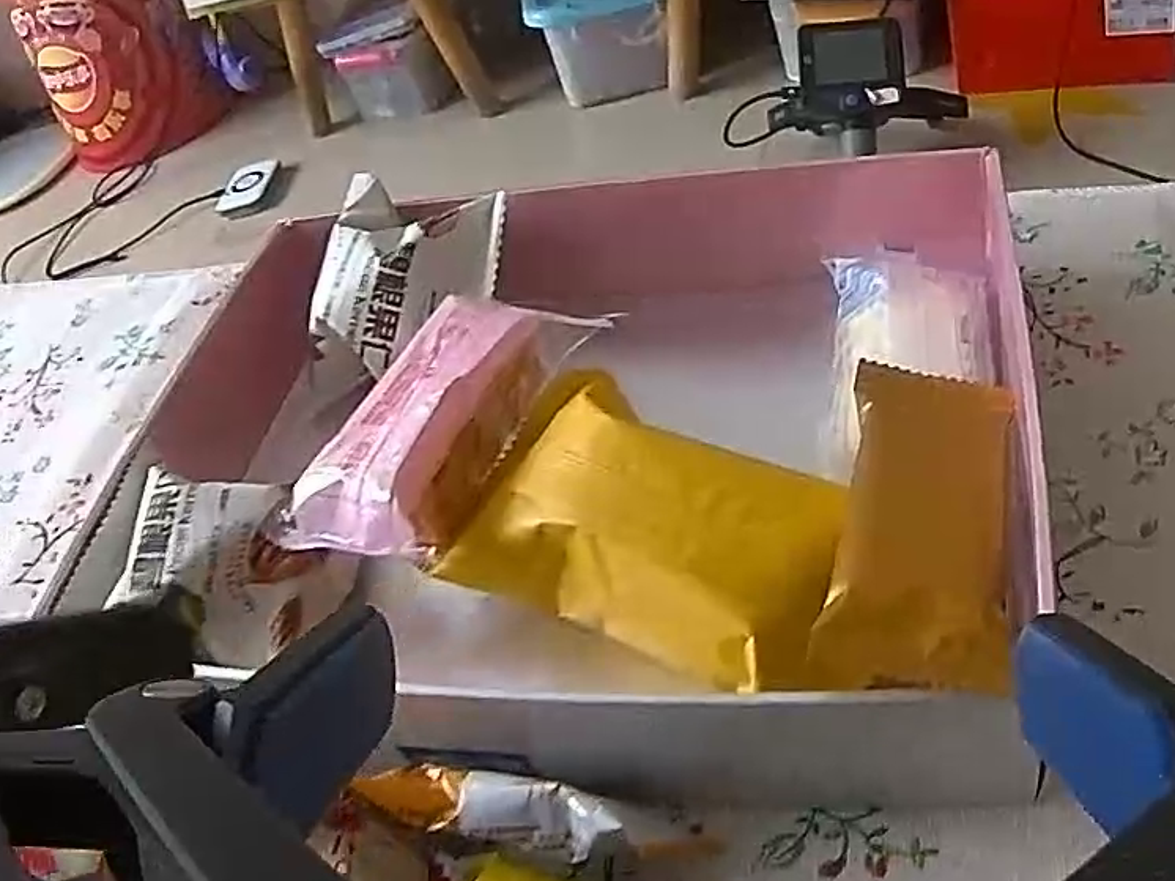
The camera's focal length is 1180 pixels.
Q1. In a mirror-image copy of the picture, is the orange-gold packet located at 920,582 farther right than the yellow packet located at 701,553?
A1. no

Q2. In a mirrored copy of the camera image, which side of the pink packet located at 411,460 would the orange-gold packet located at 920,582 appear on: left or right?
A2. left

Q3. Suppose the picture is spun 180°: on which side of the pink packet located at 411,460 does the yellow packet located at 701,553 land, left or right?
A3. left

